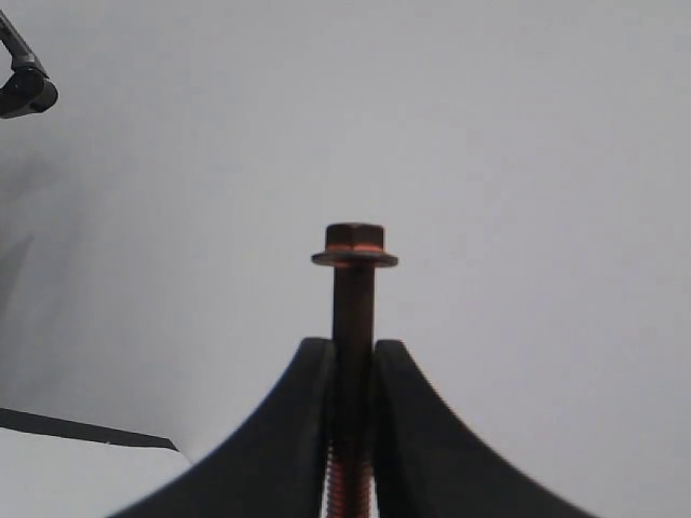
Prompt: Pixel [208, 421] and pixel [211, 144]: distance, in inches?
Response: 17.4

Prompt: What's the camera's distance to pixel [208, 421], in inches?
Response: 32.3

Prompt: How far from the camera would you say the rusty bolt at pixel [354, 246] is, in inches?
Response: 4.9

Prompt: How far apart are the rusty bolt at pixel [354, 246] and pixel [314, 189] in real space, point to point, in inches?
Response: 27.3

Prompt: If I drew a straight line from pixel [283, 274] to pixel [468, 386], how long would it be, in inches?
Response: 12.6

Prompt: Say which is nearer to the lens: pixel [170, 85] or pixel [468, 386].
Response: pixel [468, 386]

